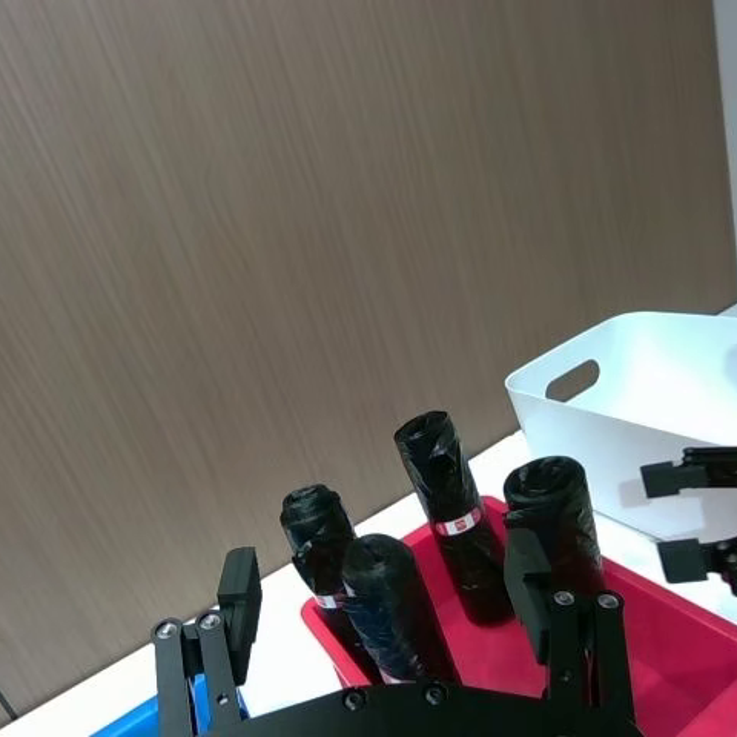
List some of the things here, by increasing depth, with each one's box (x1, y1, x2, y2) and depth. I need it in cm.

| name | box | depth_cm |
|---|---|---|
| black plastic roll | [342, 534, 459, 683] | 29.4 |
| black plastic roll | [504, 456, 605, 594] | 31.0 |
| black plastic roll | [279, 485, 381, 683] | 37.8 |
| black plastic roll | [395, 410, 514, 625] | 40.9 |

